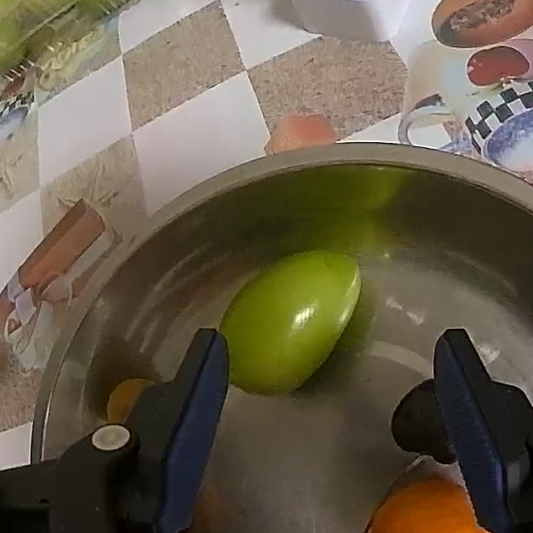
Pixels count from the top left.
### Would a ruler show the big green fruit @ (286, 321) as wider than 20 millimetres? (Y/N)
Y

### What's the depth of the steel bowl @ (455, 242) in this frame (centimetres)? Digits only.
16.5

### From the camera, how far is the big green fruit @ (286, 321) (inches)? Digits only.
6.0

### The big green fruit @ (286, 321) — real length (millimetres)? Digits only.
53

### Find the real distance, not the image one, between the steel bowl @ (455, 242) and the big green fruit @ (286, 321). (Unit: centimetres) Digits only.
6.1

